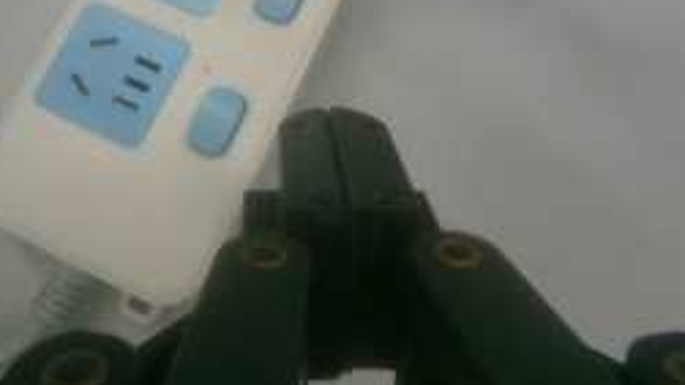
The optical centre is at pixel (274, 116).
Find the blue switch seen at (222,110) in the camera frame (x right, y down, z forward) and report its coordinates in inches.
[-0.6, -0.1, 6.4]
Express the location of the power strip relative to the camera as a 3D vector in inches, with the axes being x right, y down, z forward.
[-1.6, 0.4, 6.3]
